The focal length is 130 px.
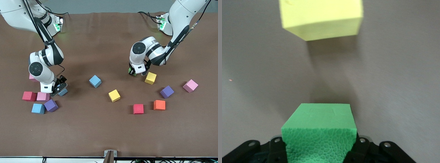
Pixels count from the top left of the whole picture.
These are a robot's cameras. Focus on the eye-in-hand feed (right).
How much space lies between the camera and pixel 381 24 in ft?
0.49

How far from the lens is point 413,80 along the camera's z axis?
6.11 inches

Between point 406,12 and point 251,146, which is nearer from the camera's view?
point 251,146

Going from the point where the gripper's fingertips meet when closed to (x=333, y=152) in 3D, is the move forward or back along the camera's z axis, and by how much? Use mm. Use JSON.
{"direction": "back", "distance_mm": 61}

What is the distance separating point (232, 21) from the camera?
171 mm

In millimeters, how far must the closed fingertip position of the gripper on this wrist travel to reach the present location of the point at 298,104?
50

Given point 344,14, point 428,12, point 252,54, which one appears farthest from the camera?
point 252,54

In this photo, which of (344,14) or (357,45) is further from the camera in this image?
(357,45)

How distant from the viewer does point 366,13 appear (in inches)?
5.94

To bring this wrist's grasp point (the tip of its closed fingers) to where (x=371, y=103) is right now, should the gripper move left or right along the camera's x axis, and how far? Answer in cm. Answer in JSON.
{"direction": "right", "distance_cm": 5.9}

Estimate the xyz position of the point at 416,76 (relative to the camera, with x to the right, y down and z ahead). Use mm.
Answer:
(100, -8, 154)

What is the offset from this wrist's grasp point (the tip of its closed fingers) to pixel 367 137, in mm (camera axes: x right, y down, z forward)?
(56, 9, 7)

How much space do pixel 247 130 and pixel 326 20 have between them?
19.0 cm

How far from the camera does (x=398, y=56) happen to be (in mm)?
153

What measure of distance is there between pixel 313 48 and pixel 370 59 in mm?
71

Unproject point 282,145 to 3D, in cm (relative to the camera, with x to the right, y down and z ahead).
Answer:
(-4.0, 5.0, 10.6)

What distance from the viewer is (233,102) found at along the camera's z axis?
0.19 m

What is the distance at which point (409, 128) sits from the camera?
0.16 m

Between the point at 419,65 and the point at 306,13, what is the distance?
136 mm

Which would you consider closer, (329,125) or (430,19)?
(329,125)

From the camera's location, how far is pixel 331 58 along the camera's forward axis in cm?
16.3

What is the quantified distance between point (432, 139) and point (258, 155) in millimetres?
191

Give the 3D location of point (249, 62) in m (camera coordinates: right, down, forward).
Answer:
(-0.111, -0.027, 0.176)

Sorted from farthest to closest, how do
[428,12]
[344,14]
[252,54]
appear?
[252,54]
[428,12]
[344,14]

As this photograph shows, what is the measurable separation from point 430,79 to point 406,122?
58 millimetres

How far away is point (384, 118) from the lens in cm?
16.6

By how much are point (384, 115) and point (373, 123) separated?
0.055 feet
